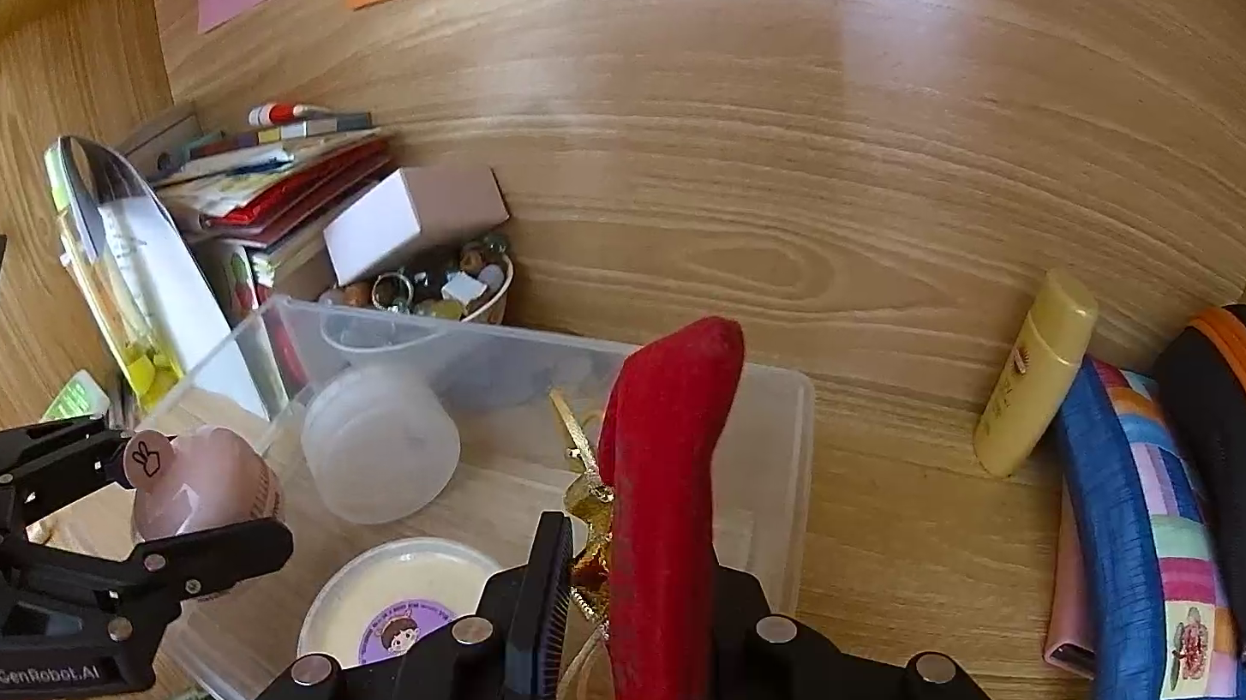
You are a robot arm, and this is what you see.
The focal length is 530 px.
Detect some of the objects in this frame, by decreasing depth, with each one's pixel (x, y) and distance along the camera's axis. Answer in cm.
- white box: [415, 209]; 21.5 cm
- round white lidded container: [379, 445]; 18.7 cm
- yellow bottle: [1050, 347]; 16.4 cm

